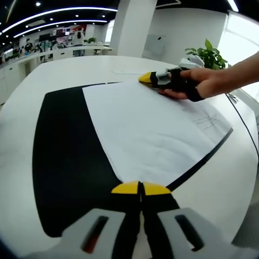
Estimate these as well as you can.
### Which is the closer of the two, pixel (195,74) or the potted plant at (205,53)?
pixel (195,74)

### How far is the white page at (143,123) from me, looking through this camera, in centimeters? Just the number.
19.9

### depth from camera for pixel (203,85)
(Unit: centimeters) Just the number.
18.9

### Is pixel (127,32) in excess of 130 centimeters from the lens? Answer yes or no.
yes

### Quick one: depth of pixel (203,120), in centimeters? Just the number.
23.7

